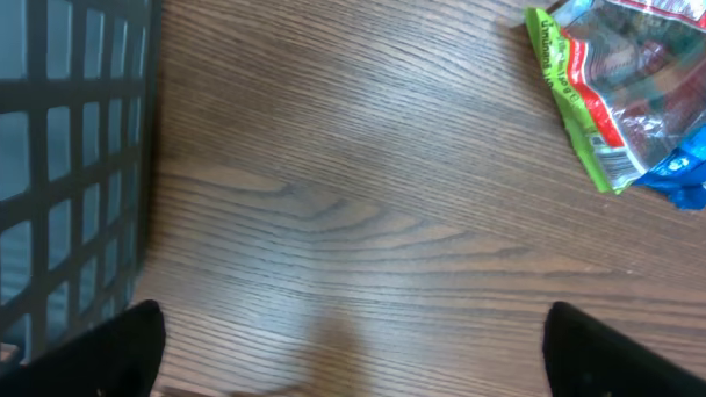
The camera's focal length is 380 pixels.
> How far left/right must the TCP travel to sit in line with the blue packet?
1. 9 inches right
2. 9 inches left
1
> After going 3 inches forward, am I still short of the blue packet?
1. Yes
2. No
1
